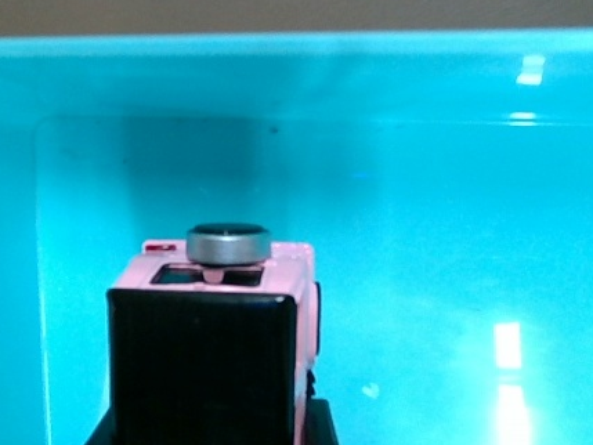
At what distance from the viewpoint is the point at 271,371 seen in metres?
0.112

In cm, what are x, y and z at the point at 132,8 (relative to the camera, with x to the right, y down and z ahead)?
(-6.9, -9.0, 22.2)

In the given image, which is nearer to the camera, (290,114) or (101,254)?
(290,114)

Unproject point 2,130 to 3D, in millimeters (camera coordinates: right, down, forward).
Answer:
(-123, -38, 215)

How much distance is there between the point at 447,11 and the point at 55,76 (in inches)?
5.61

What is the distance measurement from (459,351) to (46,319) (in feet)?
0.609

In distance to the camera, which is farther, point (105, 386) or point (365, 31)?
point (105, 386)

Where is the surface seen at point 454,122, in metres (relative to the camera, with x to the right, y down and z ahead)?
(0.060, -0.038, 0.209)

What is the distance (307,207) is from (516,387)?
0.111m

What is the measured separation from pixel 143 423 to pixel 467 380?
0.150m

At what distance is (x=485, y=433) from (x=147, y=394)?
16.3 centimetres

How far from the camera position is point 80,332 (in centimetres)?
24.3

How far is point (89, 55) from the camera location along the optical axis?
13.4cm

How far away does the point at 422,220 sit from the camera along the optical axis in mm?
216

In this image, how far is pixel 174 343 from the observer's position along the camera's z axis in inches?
4.41

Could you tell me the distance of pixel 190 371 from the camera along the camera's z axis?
0.369 feet

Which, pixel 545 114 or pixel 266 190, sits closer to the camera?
pixel 545 114

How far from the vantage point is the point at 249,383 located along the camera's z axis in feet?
0.369

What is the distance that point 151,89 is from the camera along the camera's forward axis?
0.172 meters

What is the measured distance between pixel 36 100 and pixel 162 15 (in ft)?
0.209

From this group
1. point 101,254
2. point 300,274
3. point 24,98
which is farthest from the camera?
point 101,254

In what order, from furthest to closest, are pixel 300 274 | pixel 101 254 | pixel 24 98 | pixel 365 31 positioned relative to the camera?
1. pixel 101 254
2. pixel 365 31
3. pixel 24 98
4. pixel 300 274

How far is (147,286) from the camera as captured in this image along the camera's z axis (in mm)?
114
